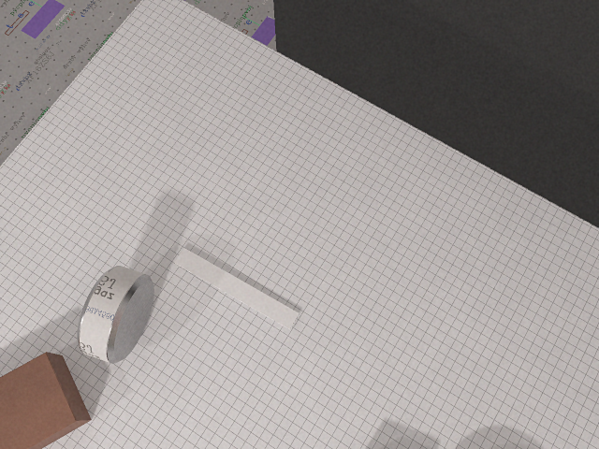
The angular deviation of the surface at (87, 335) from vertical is 51°.
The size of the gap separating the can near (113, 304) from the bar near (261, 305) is 1.4 inches.
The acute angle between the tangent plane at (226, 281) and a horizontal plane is 0°.
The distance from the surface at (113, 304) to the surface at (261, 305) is 5.7 inches.
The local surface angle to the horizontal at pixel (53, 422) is 0°.
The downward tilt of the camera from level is 72°.
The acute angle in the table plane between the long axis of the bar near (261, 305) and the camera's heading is 61°.
